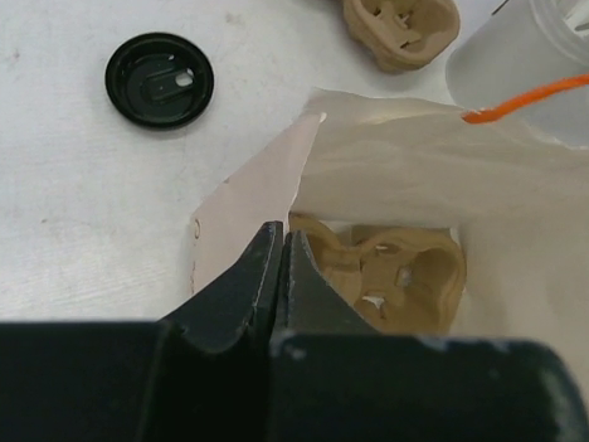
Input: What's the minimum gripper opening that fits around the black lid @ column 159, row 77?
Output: Around 8.8 cm
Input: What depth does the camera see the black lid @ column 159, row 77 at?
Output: Around 43.8 cm
